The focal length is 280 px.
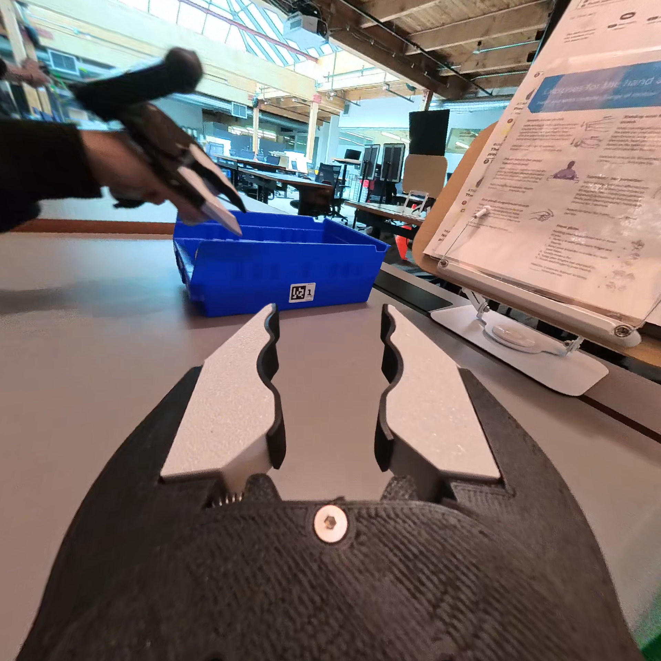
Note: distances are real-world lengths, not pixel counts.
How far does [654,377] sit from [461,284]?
2516 mm

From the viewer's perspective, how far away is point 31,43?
4.032 metres

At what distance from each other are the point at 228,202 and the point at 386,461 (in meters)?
1.153

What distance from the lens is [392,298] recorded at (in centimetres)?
52.6

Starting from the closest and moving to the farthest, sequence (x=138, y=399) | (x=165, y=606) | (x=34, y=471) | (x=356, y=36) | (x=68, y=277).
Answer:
(x=165, y=606), (x=34, y=471), (x=138, y=399), (x=68, y=277), (x=356, y=36)

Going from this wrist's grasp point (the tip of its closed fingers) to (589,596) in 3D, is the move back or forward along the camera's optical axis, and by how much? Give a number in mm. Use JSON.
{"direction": "back", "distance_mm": 108}

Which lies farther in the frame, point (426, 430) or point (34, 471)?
point (34, 471)

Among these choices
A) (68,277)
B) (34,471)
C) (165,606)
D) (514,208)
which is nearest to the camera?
(165,606)

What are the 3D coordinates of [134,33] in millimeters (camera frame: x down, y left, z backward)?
(-4860, 3203, -4539)

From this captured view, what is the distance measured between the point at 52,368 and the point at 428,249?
1.466 feet

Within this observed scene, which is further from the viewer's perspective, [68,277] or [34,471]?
[68,277]

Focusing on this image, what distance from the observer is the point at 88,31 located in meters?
4.335

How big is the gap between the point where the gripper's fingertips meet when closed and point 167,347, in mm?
228

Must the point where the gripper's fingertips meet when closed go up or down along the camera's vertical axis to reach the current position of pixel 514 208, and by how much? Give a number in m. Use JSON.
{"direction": "up", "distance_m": 0.141}

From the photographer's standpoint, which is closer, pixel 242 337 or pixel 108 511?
pixel 108 511

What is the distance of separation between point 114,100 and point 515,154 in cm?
46.5

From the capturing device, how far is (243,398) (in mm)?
79

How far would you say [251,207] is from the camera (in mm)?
1081

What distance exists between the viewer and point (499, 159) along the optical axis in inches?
14.89

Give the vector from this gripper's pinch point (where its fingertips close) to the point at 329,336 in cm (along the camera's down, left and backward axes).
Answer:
(2.3, 0.2, -21.6)

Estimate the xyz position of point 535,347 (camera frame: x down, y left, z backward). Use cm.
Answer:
(2.6, -31.1, -42.2)

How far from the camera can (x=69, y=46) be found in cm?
433.4

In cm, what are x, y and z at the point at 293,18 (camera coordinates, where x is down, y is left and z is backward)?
(-451.4, 53.0, -401.1)

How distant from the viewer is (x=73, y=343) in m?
0.277

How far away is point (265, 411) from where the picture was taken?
75 millimetres

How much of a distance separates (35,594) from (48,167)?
1.165 ft

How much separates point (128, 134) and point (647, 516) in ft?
1.928
